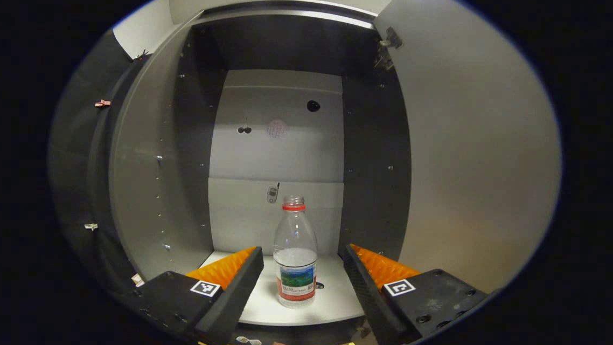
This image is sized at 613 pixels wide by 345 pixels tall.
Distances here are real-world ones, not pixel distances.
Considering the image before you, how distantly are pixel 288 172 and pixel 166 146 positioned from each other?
0.941 ft

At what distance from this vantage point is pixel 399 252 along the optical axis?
193mm

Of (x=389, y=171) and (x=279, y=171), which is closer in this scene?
(x=389, y=171)

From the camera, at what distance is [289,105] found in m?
0.430

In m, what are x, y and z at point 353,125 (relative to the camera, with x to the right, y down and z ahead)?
(0.112, -0.127, 0.387)

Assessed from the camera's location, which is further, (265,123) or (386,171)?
(265,123)

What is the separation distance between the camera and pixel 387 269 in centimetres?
9.3

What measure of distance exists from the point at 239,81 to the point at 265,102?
12.1cm

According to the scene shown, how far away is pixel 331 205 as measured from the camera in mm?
434

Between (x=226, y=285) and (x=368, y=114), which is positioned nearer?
(x=226, y=285)

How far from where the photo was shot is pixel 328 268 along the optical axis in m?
0.367

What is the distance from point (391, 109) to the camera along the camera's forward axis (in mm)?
234

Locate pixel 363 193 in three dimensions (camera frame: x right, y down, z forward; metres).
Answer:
(0.114, 0.049, 0.331)

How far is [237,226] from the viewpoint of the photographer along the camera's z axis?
39.1 centimetres

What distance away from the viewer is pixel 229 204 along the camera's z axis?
387mm

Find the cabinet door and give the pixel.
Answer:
[475,159]

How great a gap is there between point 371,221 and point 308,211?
0.578 feet

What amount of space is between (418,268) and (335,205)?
11.81 inches

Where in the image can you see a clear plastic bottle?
(295,258)
